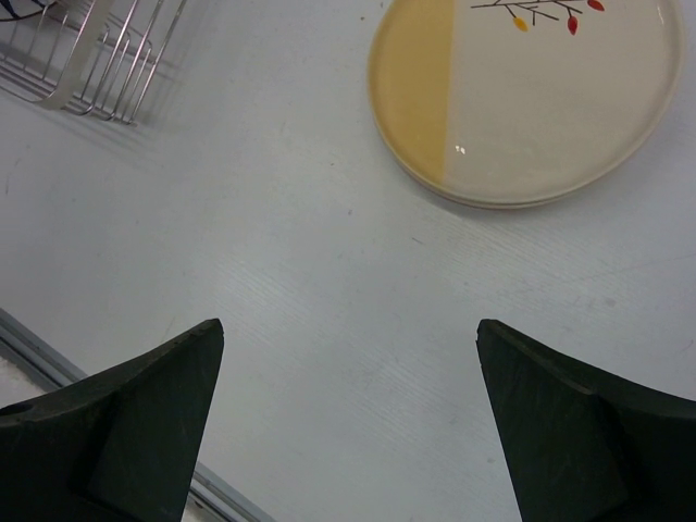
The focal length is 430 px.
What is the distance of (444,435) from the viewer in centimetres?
33.6

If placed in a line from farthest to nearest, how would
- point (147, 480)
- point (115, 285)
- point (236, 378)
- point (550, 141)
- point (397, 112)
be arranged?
point (115, 285)
point (236, 378)
point (397, 112)
point (550, 141)
point (147, 480)

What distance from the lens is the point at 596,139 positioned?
28.3 centimetres

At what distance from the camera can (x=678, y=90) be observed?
30.9 cm

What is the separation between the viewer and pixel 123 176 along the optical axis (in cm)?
43.3

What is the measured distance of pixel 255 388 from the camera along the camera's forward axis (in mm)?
380

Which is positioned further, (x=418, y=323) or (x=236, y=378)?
(x=236, y=378)

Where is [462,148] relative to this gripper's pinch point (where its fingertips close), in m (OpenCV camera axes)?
(0.081, -0.106, 0.159)

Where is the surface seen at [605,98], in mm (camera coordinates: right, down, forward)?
(169, -111, 284)

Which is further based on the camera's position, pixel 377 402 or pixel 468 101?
pixel 377 402

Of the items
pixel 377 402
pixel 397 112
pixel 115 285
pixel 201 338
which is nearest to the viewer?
pixel 201 338

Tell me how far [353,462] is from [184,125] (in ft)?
1.148

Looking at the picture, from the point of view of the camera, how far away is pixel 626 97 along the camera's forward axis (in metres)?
0.280

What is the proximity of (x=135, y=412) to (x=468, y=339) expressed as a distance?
0.282 m

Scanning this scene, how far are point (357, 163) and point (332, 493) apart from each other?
0.918 feet

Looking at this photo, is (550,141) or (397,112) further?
(397,112)

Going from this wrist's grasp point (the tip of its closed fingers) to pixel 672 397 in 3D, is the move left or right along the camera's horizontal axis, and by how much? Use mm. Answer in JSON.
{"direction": "right", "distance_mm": 61}

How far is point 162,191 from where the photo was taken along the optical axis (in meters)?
0.419

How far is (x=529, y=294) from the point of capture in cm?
32.6

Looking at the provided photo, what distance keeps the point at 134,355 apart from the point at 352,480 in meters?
0.241

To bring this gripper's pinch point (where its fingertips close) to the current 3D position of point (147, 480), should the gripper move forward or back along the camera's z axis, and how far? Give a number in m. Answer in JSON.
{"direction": "back", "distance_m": 0.053}

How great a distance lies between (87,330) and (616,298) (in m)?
0.481

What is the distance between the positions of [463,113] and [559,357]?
24.5 centimetres

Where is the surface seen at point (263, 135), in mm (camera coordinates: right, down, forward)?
(-83, -119, 394)

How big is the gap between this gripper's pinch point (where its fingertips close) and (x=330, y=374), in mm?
227

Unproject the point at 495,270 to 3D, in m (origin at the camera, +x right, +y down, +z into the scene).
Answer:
(0.111, 0.005, 0.334)

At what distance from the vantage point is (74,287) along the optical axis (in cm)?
44.0
